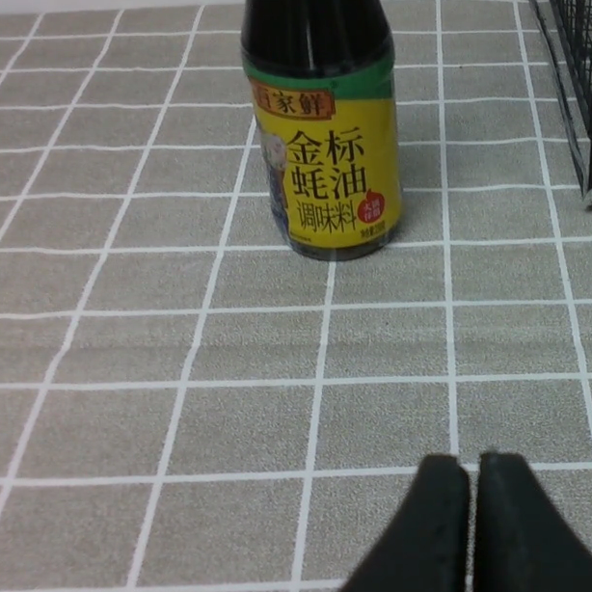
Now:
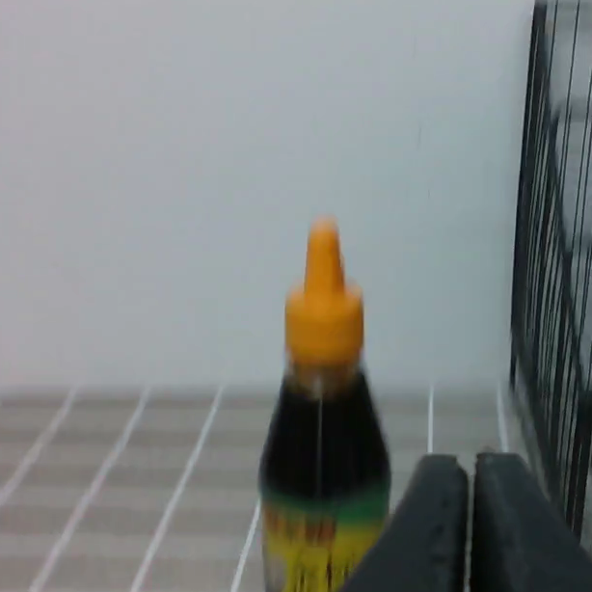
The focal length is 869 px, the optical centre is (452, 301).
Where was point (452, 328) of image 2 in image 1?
out of view
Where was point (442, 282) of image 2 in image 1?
out of view
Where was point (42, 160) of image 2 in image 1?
out of view
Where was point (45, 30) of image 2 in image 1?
out of view
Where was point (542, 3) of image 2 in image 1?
out of view
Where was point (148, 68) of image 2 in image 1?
out of view
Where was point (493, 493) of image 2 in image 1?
on the gripper
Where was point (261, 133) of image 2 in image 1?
out of view
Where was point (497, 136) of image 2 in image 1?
out of view
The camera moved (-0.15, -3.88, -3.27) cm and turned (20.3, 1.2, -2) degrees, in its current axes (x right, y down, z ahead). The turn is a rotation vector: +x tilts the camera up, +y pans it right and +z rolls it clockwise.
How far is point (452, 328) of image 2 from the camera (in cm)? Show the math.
Match in image 1: out of view, so can't triangulate
Depth by eye ≈ 56.7 cm
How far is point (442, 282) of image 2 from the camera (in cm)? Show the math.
Match in image 1: out of view, so can't triangulate
Depth by eye ≈ 55.4 cm
